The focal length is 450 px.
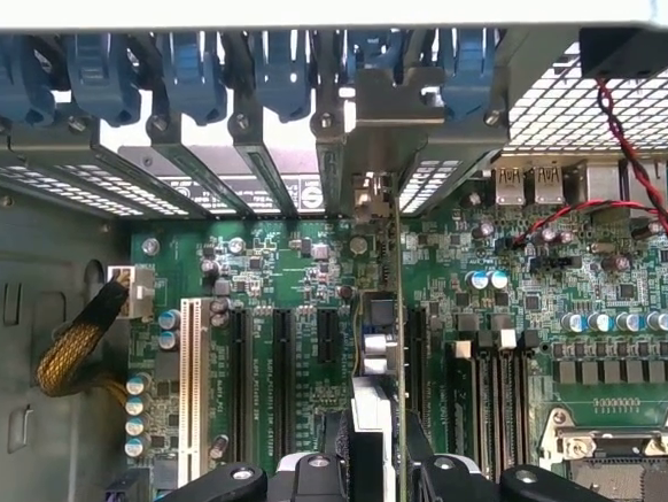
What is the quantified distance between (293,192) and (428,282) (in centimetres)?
7.8

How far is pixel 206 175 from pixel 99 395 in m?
0.123

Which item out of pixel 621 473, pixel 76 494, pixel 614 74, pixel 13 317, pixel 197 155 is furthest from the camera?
pixel 621 473

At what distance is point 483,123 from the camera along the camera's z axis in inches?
4.36

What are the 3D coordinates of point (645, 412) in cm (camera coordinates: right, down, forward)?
(14.7, 7.7, 21.0)

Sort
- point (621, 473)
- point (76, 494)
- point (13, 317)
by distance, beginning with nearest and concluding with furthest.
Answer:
1. point (13, 317)
2. point (76, 494)
3. point (621, 473)

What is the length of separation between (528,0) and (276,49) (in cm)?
5.0

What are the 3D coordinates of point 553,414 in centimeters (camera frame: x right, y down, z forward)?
(10.3, 7.7, 21.0)

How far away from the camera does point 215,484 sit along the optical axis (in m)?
0.097

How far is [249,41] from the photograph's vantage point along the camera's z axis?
0.098 meters

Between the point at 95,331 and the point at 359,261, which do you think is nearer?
the point at 95,331

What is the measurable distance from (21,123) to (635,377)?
25.3cm

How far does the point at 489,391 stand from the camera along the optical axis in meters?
0.208

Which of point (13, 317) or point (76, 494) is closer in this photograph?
point (13, 317)

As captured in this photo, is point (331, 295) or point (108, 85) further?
point (331, 295)

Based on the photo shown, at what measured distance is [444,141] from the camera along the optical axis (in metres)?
0.111

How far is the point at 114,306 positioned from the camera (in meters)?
0.164

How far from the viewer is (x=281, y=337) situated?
21.1 centimetres

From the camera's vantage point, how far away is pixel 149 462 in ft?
0.685

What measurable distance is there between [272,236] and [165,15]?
0.502 feet

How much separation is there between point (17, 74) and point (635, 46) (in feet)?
0.407

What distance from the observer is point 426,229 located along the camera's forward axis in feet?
0.722

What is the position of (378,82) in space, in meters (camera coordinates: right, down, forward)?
(0.010, -0.038, 0.102)
